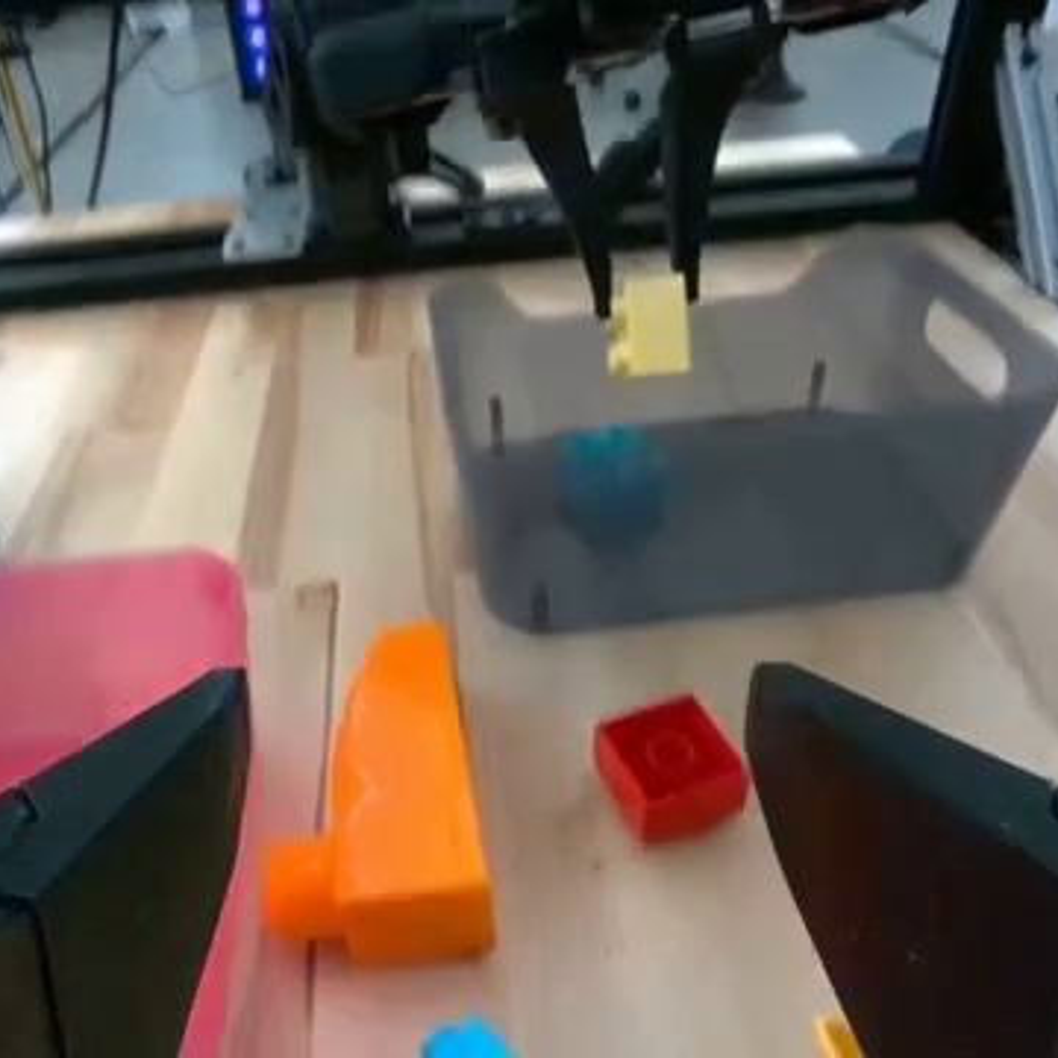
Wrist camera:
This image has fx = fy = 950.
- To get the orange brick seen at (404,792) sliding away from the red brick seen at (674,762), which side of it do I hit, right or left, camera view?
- right
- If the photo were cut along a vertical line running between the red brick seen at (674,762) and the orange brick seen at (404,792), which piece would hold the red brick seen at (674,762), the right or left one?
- right
